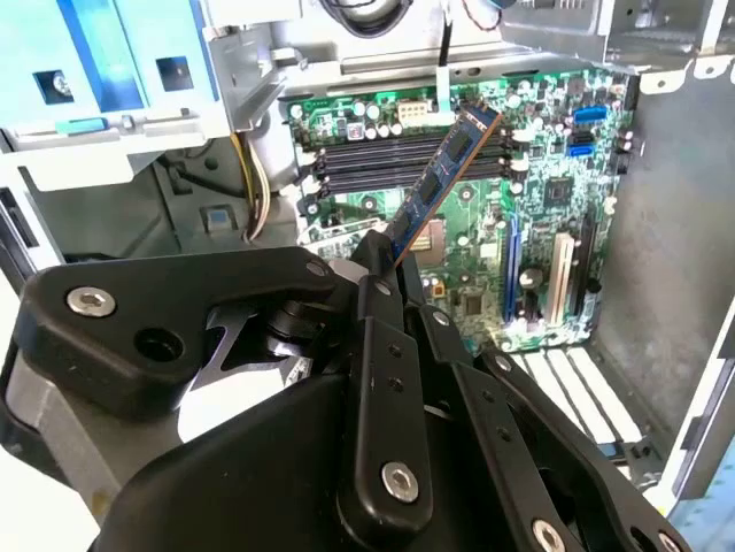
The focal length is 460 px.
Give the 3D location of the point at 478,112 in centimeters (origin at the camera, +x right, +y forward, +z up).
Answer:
(3.3, 13.3, 4.8)

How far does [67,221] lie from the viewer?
8.33 inches

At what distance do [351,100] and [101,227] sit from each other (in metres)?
0.18

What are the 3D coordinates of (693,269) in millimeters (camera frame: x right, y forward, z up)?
(206, 283, 3)

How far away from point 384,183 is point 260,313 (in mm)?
246

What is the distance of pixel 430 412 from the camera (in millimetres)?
90

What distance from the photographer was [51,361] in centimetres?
6.5

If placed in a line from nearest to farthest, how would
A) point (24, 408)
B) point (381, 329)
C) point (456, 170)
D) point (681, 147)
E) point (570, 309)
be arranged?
point (24, 408)
point (381, 329)
point (456, 170)
point (681, 147)
point (570, 309)

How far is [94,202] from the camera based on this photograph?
24.7 cm

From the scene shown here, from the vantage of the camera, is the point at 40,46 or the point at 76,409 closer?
the point at 76,409

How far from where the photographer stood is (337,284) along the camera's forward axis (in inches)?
4.64

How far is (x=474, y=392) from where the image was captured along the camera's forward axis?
0.295 ft

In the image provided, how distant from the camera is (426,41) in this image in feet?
1.00

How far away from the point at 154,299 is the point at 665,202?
13.05 inches

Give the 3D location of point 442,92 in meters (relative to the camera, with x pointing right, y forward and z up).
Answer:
(0.049, 0.293, 0.118)

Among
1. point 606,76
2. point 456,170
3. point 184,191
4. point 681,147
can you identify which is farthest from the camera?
point 184,191

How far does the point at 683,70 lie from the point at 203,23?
0.18 metres

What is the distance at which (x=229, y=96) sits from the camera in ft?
0.60

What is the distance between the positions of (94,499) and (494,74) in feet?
1.07

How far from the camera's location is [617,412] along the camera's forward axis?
1.187 ft

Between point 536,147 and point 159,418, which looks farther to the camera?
point 536,147

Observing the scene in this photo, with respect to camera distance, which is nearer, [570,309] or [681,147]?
[681,147]

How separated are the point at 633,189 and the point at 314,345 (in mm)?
319
